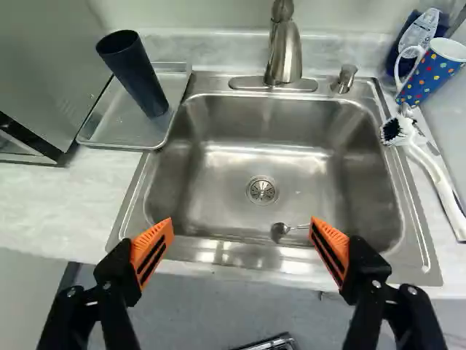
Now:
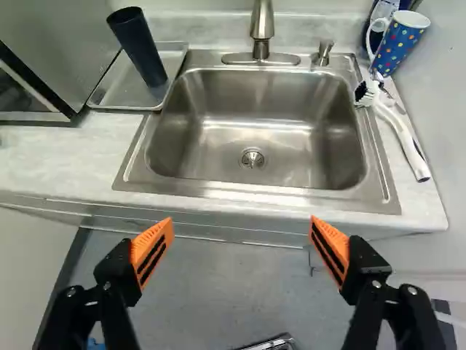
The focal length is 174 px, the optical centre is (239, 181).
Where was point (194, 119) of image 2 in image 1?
[197, 145]
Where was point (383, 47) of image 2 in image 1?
[415, 77]
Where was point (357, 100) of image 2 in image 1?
[386, 139]
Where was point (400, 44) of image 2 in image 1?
[437, 77]
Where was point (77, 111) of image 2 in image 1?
[64, 150]
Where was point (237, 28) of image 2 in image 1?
[247, 48]
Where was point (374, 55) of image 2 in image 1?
[402, 84]
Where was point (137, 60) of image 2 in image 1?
[133, 89]
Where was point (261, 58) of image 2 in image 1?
[273, 84]
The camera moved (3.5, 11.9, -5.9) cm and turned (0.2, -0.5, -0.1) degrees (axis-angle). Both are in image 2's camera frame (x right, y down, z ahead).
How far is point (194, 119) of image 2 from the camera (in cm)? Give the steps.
Same point in image 1: (197, 145)
Lens distortion: small
Without the rotation = (197, 145) rotated by (-0.2, 0.5, 0.1) degrees = (199, 146)
Disparity in y = 146 - 119 = 27 px
Pixels from centre = 146 - 181 = -35 px
Depth = (focal length * move down - pixels from centre * move ahead) / disparity = (174 * 11.9 - (-35) * (-5.9)) / 27 = (2070.6 - 206.5) / 27 = 1864.1 / 27 = 69.0 cm
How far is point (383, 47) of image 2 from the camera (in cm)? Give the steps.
Same point in image 1: (415, 77)
Lens distortion: too large to triangulate
Depth by eye: about 46.0 cm
